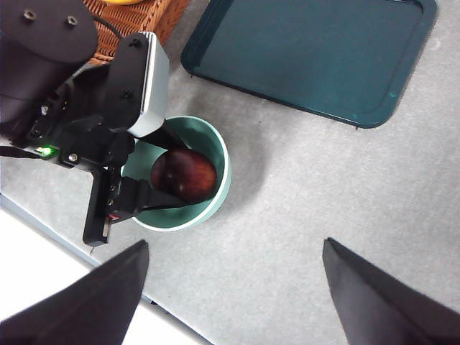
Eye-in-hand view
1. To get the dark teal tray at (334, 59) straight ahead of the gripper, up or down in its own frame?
Move up.
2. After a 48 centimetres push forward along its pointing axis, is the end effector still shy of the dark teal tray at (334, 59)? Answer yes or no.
no
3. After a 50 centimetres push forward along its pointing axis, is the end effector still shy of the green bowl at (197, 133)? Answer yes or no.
no
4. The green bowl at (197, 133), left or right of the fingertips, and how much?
Estimate: 4.2 centimetres to the left.
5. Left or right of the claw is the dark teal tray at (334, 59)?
Right for the dark teal tray at (334, 59).
